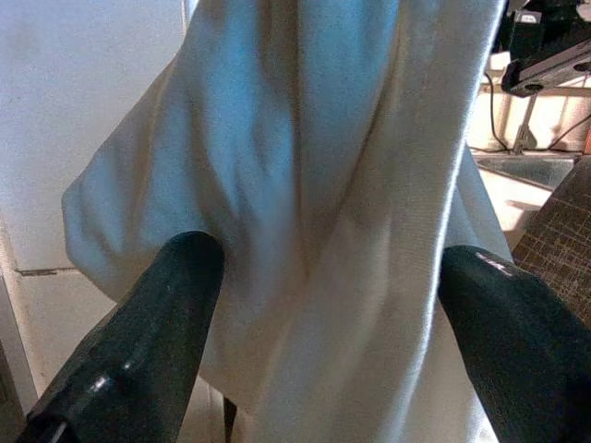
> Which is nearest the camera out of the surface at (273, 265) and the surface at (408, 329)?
the surface at (408, 329)
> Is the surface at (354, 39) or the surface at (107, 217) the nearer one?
the surface at (354, 39)
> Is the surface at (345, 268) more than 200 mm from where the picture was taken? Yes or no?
no
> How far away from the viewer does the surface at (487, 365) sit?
75 mm
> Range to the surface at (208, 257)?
89 mm
